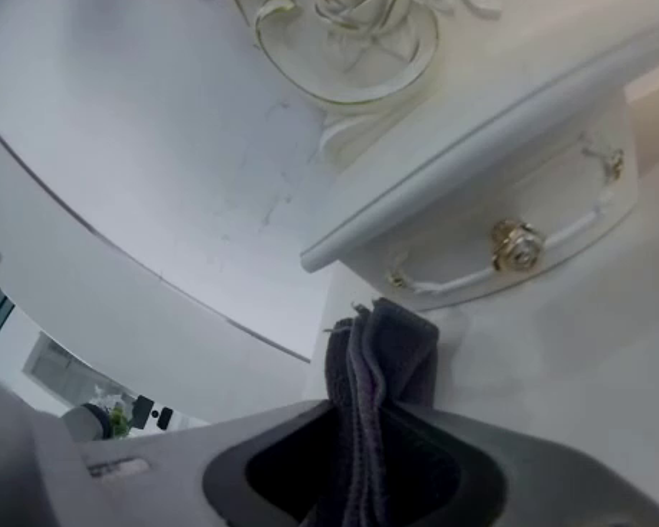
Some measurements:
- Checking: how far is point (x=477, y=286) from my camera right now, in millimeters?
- Somewhere near 103 millimeters.
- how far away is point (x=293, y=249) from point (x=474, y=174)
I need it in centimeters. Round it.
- I'd say 29 centimeters.
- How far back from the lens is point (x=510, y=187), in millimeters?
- 66 millimeters from the camera.
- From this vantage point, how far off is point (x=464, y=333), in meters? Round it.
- I'd estimate 0.11 meters.
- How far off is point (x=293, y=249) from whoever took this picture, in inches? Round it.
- It's about 13 inches away.
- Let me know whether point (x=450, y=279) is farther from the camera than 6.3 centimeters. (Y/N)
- Y
